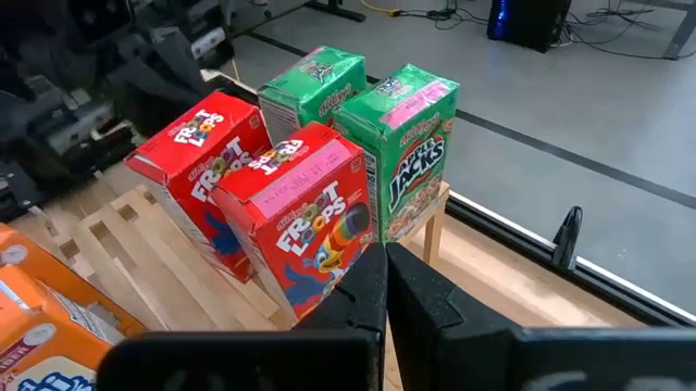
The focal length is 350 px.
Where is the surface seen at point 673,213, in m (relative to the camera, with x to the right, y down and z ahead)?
(1.354, 0.073, 1.480)

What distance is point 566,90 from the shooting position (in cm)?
213.2

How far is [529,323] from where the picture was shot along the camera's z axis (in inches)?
15.68

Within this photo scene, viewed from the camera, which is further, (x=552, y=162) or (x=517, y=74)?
(x=517, y=74)

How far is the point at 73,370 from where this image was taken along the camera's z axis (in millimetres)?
160

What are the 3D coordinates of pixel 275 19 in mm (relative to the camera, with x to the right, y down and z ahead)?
(-741, -1661, 3275)

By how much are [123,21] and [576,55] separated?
2835mm

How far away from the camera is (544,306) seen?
410mm

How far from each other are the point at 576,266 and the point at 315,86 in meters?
0.383

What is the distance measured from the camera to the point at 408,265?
8.6cm

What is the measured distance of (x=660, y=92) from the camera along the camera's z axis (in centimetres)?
202.8

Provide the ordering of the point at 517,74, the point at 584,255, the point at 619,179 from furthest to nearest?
1. the point at 517,74
2. the point at 619,179
3. the point at 584,255

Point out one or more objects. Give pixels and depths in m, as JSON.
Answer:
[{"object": "red boxes", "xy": [310, 217], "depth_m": 0.183}]

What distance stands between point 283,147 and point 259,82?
2.516 meters

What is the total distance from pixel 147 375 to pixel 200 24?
336 millimetres

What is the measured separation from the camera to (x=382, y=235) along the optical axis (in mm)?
262

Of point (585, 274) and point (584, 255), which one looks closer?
point (585, 274)

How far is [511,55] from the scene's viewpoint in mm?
2454
